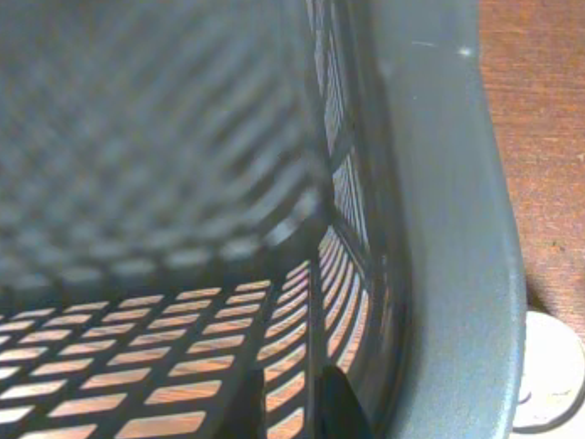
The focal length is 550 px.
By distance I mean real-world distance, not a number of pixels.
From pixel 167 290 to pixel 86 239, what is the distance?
0.208ft

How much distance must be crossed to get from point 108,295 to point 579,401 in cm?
29.7

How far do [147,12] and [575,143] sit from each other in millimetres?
286

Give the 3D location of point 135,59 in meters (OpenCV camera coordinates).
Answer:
(-0.100, -0.102, 0.345)

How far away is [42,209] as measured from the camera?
362 mm

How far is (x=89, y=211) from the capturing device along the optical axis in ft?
1.17

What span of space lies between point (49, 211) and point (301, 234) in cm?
16.8

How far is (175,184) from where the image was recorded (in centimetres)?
34.8

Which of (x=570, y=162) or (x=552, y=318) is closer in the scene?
(x=552, y=318)

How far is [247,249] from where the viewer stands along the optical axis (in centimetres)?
34.5

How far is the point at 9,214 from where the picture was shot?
0.36m

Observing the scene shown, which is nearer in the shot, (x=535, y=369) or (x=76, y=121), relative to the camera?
(x=535, y=369)

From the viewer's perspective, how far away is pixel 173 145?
1.137ft

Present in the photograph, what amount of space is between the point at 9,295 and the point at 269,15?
25.2 cm

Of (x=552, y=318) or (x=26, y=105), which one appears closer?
(x=552, y=318)

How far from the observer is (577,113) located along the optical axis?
34.2 cm

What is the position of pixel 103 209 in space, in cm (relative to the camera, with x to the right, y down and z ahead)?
(-12.3, -0.7, 35.6)

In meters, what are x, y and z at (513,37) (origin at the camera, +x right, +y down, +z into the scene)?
(0.143, -0.117, 0.343)

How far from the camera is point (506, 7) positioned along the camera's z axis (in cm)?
34.3

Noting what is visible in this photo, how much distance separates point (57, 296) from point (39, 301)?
1.4 cm

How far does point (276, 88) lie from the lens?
33.5cm
